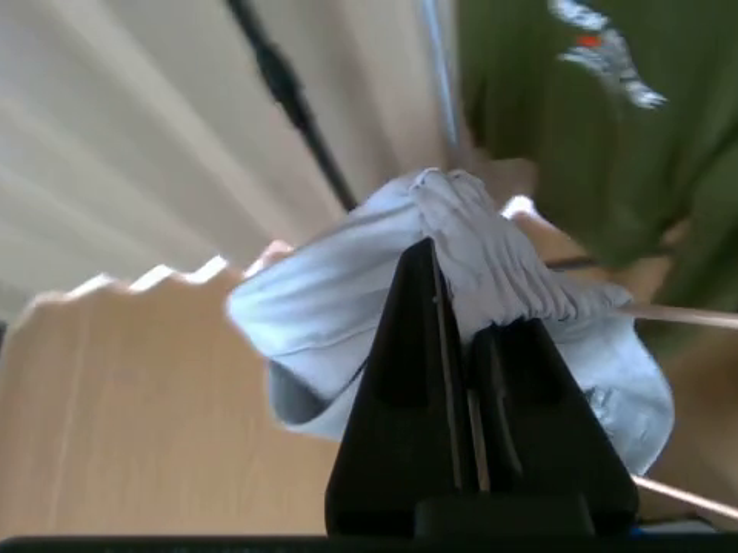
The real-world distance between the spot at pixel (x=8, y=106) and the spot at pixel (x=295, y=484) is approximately 0.88 meters.
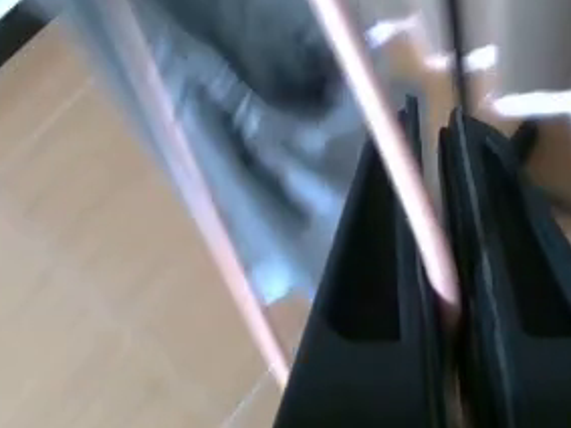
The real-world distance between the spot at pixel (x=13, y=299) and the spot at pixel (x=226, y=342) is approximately 0.44 meters.
